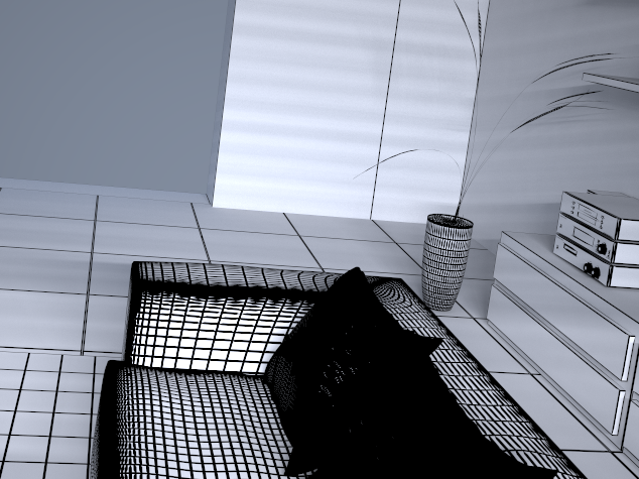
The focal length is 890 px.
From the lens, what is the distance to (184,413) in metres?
2.40

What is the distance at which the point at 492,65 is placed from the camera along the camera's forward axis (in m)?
5.69

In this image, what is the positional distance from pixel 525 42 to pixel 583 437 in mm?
2665

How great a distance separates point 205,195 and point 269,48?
3.75 feet

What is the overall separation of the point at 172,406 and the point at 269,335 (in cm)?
40

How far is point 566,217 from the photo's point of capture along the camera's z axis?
3834 millimetres

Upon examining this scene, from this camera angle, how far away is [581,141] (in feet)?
15.2

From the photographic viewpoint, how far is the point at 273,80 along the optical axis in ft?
18.4

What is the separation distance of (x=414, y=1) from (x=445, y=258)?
2.11 metres

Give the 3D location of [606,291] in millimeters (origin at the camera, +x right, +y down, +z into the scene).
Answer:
(1073, 185, 3507)

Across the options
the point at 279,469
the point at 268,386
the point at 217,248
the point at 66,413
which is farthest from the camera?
the point at 217,248

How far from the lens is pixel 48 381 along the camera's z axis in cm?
311

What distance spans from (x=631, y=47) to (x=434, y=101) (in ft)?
5.90

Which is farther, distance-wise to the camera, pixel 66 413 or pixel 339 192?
pixel 339 192

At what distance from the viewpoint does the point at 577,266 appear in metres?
3.75

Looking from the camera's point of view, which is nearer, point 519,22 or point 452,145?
point 519,22

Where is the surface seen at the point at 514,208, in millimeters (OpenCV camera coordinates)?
(1138, -191, 5342)

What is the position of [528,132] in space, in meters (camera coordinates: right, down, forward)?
(1.20, -0.62, 5.19)

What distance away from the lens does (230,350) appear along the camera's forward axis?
2683 millimetres

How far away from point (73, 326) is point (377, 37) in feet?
9.75

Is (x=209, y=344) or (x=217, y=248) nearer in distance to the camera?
(x=209, y=344)

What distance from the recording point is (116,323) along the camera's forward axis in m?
3.70

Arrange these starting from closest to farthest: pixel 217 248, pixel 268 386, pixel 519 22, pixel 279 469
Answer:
pixel 279 469 → pixel 268 386 → pixel 217 248 → pixel 519 22
